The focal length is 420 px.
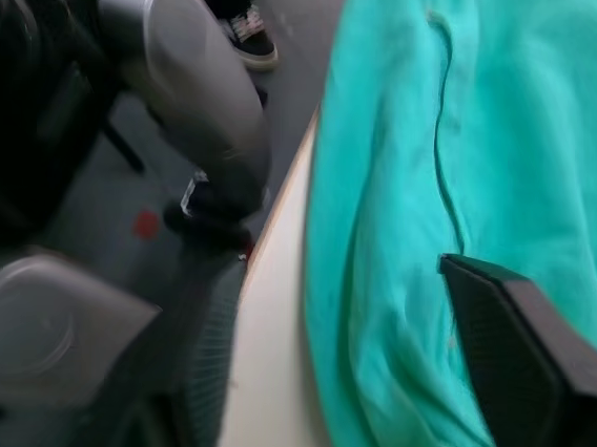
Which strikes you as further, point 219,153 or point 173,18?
point 219,153

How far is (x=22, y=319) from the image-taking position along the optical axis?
271mm

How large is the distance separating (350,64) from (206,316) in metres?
0.121

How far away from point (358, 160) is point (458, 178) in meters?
0.039

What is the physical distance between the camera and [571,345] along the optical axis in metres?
0.066

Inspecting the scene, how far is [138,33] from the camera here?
0.298 metres

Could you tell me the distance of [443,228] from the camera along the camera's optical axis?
0.147 meters

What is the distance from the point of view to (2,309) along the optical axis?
26.5 centimetres

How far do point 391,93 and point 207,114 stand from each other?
0.285 m

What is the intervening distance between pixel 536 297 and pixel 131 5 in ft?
1.034

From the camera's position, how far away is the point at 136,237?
0.853 m

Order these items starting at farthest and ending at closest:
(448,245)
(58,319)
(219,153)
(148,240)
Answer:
(148,240) > (219,153) > (58,319) > (448,245)

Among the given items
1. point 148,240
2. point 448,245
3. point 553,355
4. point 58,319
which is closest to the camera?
point 553,355

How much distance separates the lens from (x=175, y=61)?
32.7cm

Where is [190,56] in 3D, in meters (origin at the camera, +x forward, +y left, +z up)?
(0.336, 0.087, 0.135)

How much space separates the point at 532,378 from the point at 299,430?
0.257ft

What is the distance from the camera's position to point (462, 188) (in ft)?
0.510

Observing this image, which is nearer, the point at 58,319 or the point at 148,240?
the point at 58,319

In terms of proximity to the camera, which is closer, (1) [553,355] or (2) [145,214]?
(1) [553,355]

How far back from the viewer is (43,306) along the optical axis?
0.918 ft

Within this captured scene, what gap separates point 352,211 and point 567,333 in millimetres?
88

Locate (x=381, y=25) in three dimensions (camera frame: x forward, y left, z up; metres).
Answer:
(0.166, -0.033, 0.079)

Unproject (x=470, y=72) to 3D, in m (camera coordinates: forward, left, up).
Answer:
(0.172, -0.072, 0.063)
